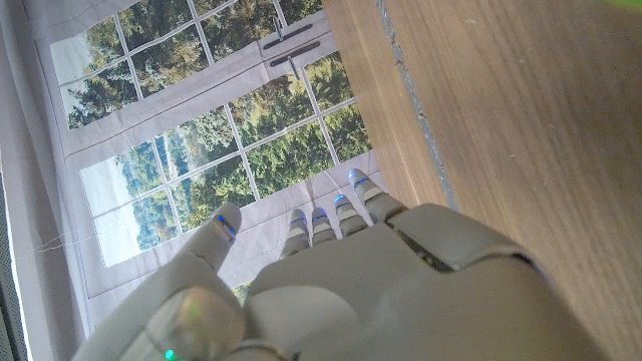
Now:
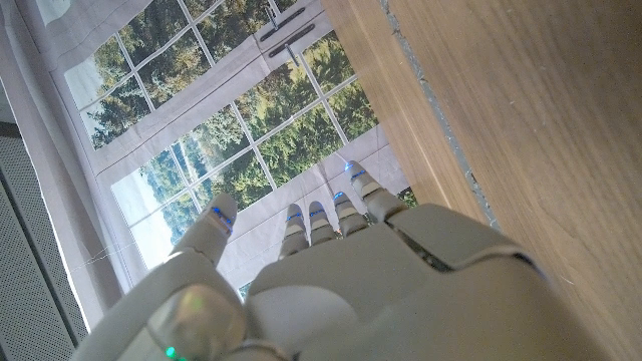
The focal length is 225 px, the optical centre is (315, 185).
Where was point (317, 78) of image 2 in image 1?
[316, 95]
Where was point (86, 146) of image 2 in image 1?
[61, 124]
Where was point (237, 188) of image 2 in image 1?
[218, 192]
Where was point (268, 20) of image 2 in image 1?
[274, 30]
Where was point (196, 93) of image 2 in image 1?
[189, 89]
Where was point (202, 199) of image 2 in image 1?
[178, 198]
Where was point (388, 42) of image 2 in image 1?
[390, 72]
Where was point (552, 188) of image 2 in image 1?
[546, 252]
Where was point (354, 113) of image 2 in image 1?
[348, 135]
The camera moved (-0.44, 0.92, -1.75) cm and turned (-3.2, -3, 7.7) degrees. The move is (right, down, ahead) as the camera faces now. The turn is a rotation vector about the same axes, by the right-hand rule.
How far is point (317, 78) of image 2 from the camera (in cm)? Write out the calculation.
Match in image 1: (316, 95)
Lens distortion: small, but non-square pixels can throw off triangulation
Depth by eye ≈ 52.4 cm
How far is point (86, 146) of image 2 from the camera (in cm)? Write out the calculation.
Match in image 1: (61, 124)
Lens distortion: small
With the camera's turn undone = (61, 124) rotated by (3.2, 3, -7.7) degrees = (77, 147)
Disparity in x = 77 - 86 = -9 px, too small to triangulate
Depth by eye ≈ 60.8 cm
